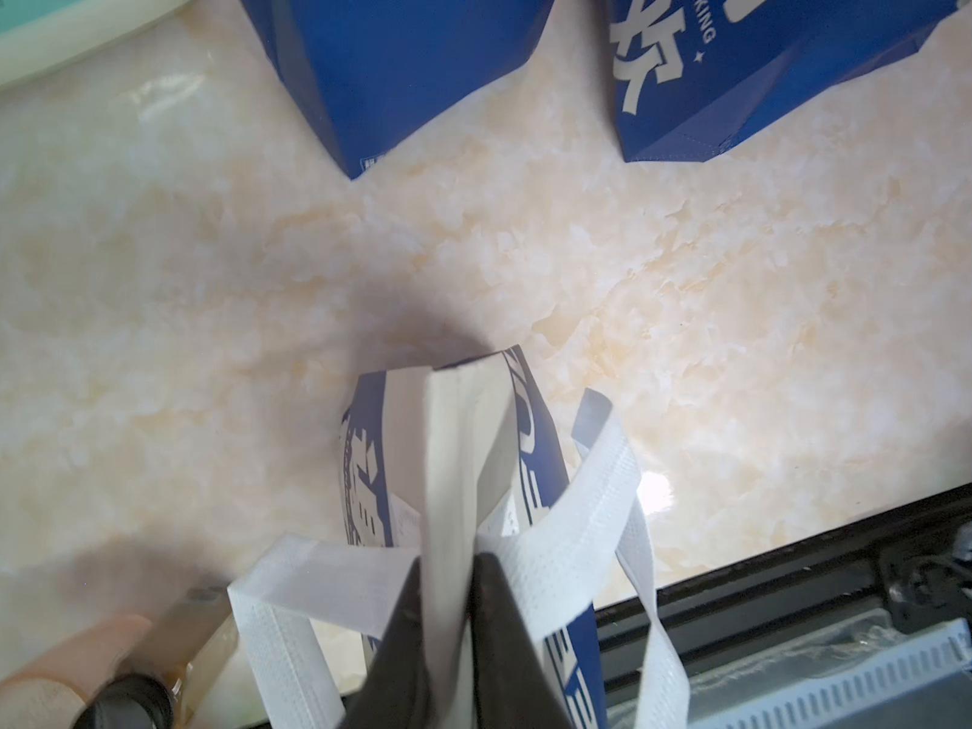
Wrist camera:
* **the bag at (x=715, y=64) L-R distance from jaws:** 0.17 meters right.
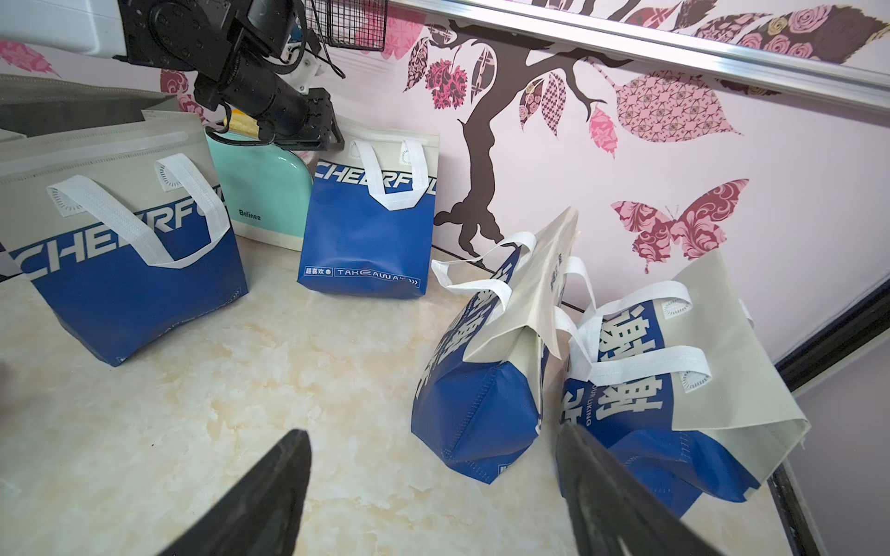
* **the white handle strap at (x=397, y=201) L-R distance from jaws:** 0.06 meters left.
